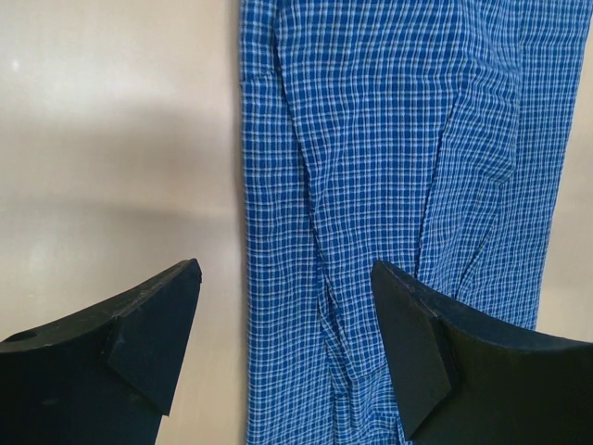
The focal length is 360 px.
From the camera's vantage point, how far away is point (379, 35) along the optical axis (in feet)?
0.62

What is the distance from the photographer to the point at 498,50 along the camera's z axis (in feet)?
0.73

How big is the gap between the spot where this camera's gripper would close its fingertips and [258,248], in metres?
0.06

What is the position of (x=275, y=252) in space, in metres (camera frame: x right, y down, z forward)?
(-0.012, 0.014, 0.209)

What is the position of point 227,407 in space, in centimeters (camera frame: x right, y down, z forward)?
(-4.5, 11.7, 23.6)

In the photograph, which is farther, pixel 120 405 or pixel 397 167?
pixel 397 167

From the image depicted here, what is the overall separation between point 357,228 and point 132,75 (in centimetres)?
14.5

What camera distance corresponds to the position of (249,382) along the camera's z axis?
0.749ft

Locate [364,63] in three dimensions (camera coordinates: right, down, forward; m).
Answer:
(0.036, -0.088, 0.195)

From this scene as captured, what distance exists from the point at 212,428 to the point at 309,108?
0.680ft

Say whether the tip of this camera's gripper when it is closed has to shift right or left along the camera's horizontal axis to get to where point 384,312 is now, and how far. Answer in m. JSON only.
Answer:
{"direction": "right", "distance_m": 0.036}

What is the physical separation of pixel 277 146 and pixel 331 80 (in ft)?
0.15

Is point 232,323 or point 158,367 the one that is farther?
point 232,323

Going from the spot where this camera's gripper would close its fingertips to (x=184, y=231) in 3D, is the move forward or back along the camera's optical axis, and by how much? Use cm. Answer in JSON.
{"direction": "forward", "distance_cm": 5.0}

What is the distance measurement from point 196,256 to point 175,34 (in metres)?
0.11

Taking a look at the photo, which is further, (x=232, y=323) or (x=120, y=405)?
(x=232, y=323)

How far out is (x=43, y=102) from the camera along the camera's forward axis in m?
0.16

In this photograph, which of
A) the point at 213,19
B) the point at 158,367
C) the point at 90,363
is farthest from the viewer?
the point at 213,19

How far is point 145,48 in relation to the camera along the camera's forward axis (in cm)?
17.2

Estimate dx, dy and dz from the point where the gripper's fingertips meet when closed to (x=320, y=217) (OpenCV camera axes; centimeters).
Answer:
(1.9, -2.2, 6.2)

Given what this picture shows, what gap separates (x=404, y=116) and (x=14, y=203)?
0.20m

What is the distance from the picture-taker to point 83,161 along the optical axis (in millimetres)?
173

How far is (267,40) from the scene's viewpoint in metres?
0.18

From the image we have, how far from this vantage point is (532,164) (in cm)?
26.5

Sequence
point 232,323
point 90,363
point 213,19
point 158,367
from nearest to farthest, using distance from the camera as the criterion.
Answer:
point 90,363 < point 158,367 < point 213,19 < point 232,323

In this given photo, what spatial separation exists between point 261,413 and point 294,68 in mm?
207

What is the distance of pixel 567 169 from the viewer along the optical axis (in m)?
0.29
